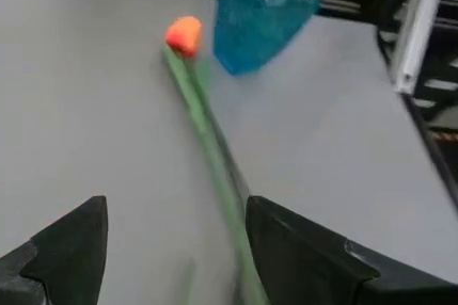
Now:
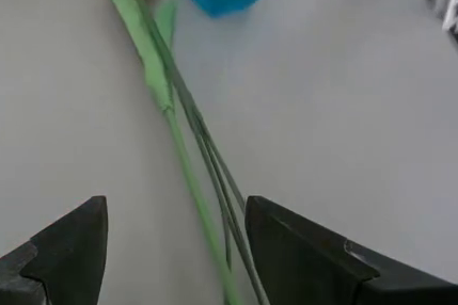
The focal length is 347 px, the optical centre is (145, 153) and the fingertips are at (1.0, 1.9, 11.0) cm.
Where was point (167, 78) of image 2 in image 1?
[204, 114]
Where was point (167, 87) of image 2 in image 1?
[204, 120]
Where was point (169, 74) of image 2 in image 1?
[206, 111]
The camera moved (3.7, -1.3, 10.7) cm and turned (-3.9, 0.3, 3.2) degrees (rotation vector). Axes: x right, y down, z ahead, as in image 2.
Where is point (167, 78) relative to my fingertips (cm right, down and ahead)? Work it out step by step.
Match in image 1: (204, 114)
Lens distortion: small
Corrected for the turn = (204, 114) rotated by (3.9, -0.3, -3.2) degrees = (200, 87)
Parallax in x = 200 - 167 = 33 px
Pixels from centre = 200 - 145 = 55 px
Depth = (focal length × move right - pixels from centre × move ahead) / parallax = (347 × 3.7 - 55 × 10.7) / 33 = (1283.9 - 588.5) / 33 = 695.4 / 33 = 21.1 cm
Right of the camera = (x - centre x) × depth / focal length = (167 - 145) × 21.1 / 347 = 1.3 cm
Down from the camera = (y - centre y) × depth / focal length = (78 - 153) × 21.1 / 347 = -4.6 cm
From the fingertips = (right, down, depth) - fingertips = (1.3, -4.6, 21.1) - (1.0, 1.9, 11.0) = (0.3, -6.5, 10.1) cm
If I closed now, would that point be between the fingertips? no
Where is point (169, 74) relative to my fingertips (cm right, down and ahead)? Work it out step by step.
Match in image 1: (206, 111)
Lens distortion: small
Corrected for the turn = (206, 111) rotated by (3.9, -0.3, -3.2) degrees = (202, 84)
Parallax in x = 202 - 169 = 33 px
Pixels from centre = 202 - 145 = 57 px
Depth = (focal length × move right - pixels from centre × move ahead) / parallax = (347 × 3.7 - 57 × 10.7) / 33 = (1283.9 - 609.9) / 33 = 674 / 33 = 20.4 cm
Right of the camera = (x - centre x) × depth / focal length = (169 - 145) × 20.4 / 347 = 1.4 cm
Down from the camera = (y - centre y) × depth / focal length = (74 - 153) × 20.4 / 347 = -4.6 cm
From the fingertips = (right, down, depth) - fingertips = (1.4, -4.6, 20.4) - (1.0, 1.9, 11.0) = (0.4, -6.5, 9.4) cm
If I closed now, would that point be between the fingertips? no
